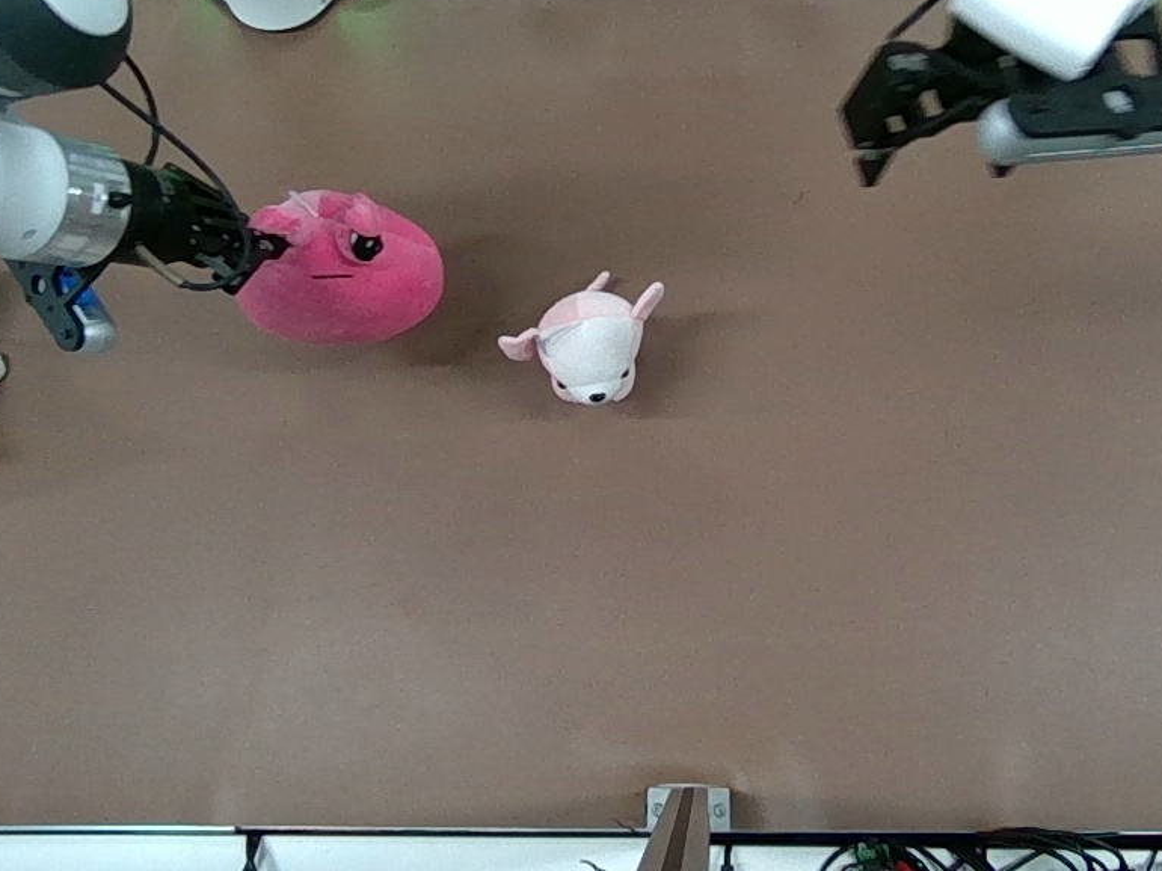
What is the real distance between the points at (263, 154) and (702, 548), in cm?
72.3
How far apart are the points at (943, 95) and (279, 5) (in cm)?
102.1
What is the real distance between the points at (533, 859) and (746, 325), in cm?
58.8
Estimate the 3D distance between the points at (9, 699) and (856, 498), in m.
0.89
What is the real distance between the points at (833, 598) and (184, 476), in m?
0.71
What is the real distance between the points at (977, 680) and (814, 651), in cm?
16.4
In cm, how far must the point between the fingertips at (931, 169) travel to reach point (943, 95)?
9.5
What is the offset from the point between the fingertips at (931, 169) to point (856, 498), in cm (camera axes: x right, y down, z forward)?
3.2, 28.2, 44.1
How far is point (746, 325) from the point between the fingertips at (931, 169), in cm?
53.1
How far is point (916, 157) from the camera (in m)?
1.21
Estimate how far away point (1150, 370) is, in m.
1.11
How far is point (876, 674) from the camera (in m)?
1.00
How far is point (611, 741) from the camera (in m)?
0.98
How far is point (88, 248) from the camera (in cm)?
65.8
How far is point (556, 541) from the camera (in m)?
1.06
